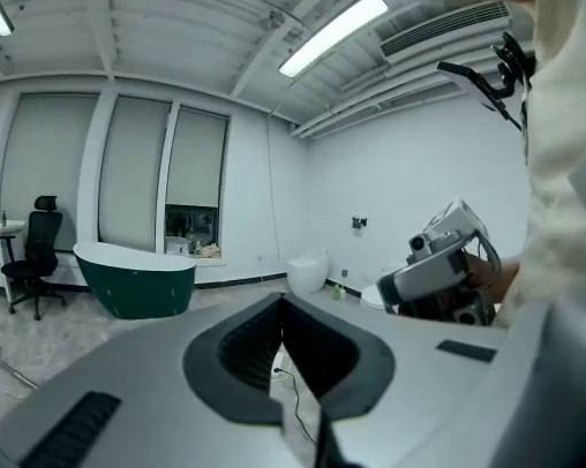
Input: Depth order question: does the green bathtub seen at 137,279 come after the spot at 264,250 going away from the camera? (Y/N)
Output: N
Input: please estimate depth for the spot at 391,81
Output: 1.28 m
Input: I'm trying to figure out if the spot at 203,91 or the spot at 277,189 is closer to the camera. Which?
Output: the spot at 203,91
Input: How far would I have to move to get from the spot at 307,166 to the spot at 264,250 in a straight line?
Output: 1.67 m
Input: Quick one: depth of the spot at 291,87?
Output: 1.89 m
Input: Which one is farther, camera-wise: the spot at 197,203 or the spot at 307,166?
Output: the spot at 307,166
